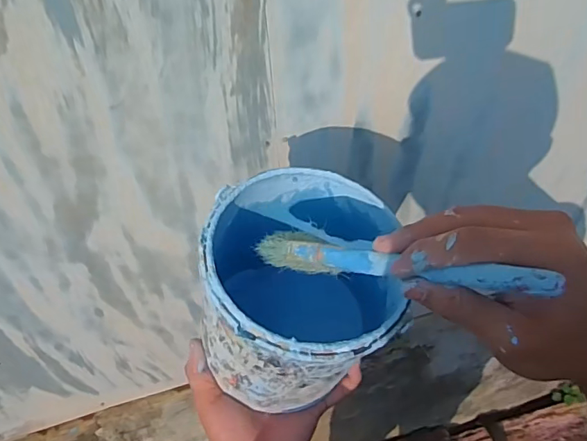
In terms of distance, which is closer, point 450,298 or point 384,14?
point 450,298

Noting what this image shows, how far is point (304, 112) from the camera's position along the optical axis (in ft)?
1.805

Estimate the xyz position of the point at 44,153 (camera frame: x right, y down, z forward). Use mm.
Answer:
(-237, -61, 488)

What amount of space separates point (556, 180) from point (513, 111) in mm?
207

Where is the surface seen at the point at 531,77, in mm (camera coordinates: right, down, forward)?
(286, -167, 614)

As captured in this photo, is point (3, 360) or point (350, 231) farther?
point (3, 360)

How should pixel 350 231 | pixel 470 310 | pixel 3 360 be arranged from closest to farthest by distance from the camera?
1. pixel 470 310
2. pixel 350 231
3. pixel 3 360

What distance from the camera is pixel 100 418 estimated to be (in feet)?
2.778

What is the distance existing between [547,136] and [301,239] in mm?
508

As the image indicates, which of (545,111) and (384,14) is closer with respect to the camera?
(384,14)

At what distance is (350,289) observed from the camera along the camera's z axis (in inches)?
18.46

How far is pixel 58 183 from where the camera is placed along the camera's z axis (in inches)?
20.27

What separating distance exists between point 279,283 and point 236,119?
178 mm

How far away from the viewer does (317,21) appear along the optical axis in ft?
1.592

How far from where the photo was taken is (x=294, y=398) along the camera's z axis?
407 millimetres

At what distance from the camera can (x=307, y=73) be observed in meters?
0.520

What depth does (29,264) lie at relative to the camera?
22.75 inches

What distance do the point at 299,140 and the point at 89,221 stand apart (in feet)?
0.823

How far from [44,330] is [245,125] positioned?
39.9cm

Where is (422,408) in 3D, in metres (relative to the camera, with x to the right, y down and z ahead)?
(0.360, 0.523, 1.324)

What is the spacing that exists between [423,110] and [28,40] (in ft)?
1.332

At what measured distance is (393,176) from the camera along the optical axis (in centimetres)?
66.2

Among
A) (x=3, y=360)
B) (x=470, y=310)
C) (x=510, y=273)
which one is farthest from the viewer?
(x=3, y=360)
